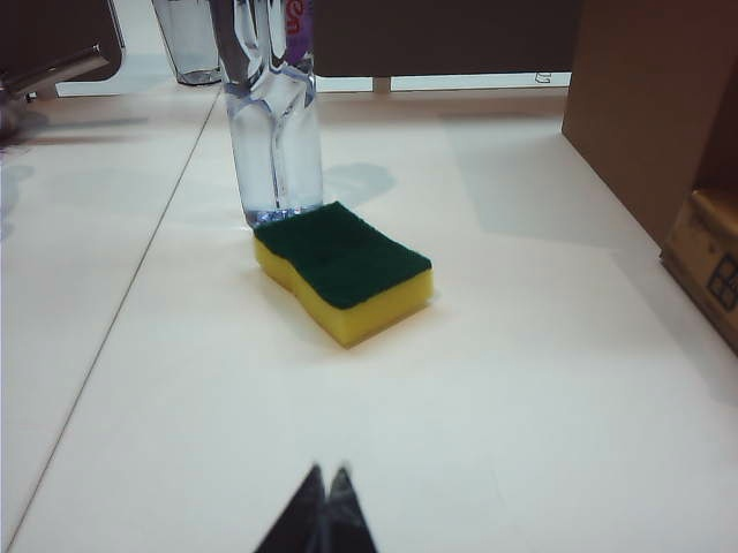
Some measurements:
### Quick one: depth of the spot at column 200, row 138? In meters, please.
About 0.543m.

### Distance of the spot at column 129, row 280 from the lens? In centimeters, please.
About 34.9cm.

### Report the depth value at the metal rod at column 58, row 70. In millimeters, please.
About 506mm.

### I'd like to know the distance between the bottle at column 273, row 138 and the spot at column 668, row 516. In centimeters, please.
About 30.6cm.

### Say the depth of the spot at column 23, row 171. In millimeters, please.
About 480mm.

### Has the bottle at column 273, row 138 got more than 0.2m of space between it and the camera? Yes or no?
Yes.

